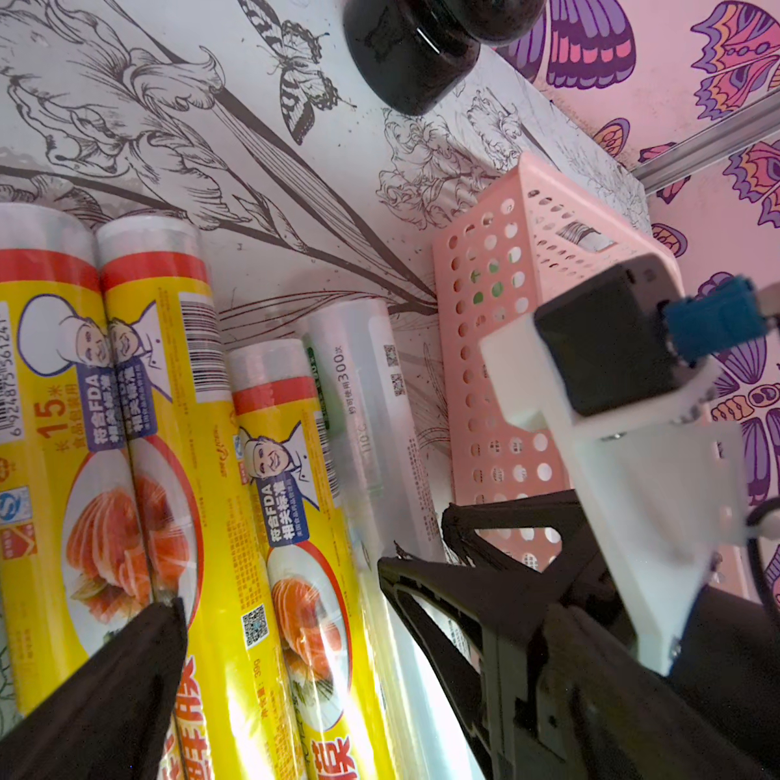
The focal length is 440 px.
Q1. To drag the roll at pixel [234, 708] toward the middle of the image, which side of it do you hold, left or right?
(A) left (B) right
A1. B

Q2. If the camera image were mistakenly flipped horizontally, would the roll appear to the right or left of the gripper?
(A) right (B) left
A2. A

